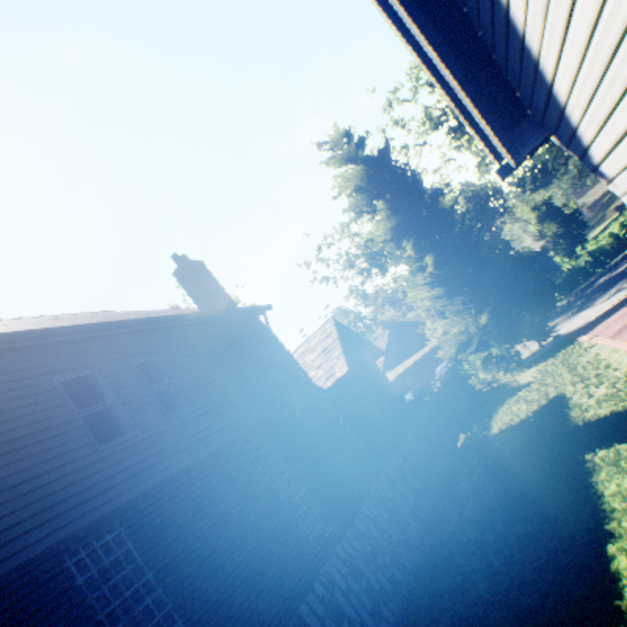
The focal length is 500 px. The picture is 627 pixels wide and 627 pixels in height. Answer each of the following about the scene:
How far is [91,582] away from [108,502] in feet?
4.20

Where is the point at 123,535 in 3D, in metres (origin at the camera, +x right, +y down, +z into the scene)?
(-2.94, 3.41, 7.59)

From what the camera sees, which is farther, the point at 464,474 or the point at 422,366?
the point at 422,366

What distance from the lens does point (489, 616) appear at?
201 inches

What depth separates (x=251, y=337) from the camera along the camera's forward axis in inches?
564

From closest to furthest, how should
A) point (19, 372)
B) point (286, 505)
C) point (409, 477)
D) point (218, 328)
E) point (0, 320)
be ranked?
1. point (19, 372)
2. point (409, 477)
3. point (286, 505)
4. point (218, 328)
5. point (0, 320)

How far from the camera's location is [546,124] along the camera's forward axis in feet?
15.9

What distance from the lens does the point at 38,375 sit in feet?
27.8

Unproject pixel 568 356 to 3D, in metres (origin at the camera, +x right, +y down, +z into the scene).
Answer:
(7.44, 1.26, 15.13)

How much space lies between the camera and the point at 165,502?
8685 mm

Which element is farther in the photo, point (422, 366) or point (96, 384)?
point (422, 366)

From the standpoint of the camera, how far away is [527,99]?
4.71m

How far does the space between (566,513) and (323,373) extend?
14.0 meters

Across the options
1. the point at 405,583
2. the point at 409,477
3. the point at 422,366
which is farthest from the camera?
the point at 422,366

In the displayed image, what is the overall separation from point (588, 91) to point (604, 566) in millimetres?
3705

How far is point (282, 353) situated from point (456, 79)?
12984 mm

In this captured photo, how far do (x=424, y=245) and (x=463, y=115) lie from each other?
19.5 meters

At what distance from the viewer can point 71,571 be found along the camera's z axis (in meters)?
6.67

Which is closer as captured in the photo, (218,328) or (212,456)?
(212,456)

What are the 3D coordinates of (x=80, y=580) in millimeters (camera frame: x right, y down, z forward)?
(-3153, 3606, 6646)

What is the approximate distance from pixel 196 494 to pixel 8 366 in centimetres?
403

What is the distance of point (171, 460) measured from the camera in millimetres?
9505

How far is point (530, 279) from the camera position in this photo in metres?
21.4
